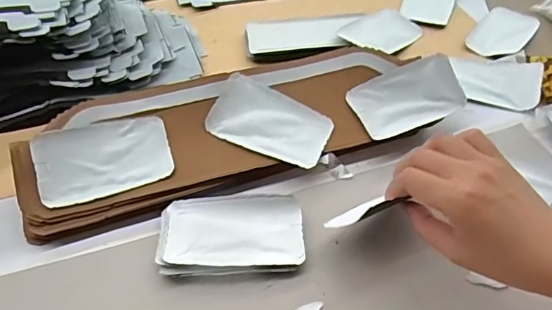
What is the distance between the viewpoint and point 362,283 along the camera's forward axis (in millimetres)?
394

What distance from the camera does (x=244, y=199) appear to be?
0.43 m

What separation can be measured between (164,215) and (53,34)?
246mm

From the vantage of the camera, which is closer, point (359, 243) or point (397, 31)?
point (359, 243)

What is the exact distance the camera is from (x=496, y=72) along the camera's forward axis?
1.862ft

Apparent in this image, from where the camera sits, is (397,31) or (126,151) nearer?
(126,151)

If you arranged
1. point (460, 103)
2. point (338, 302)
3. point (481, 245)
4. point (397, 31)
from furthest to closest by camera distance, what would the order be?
1. point (397, 31)
2. point (460, 103)
3. point (338, 302)
4. point (481, 245)

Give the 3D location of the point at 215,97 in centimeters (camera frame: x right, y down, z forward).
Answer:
(-6.1, -5.8, 46.8)

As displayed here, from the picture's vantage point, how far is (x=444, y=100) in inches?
19.70

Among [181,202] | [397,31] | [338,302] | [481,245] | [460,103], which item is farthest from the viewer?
[397,31]

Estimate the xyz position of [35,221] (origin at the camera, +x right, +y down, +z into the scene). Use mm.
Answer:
(-213, 59, 407)

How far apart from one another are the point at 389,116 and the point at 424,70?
0.218 feet

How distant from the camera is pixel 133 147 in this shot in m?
0.44

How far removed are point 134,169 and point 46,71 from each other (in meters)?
0.18

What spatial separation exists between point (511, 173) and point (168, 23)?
44.8cm

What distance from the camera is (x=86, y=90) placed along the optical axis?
51.9 cm

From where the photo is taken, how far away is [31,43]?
49.1cm

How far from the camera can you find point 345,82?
0.49m

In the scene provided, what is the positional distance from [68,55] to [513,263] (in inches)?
18.84

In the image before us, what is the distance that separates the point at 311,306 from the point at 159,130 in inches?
8.63

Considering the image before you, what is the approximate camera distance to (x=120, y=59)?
0.54 metres

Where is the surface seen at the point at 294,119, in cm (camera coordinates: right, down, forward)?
(1.9, -3.7, 47.5)
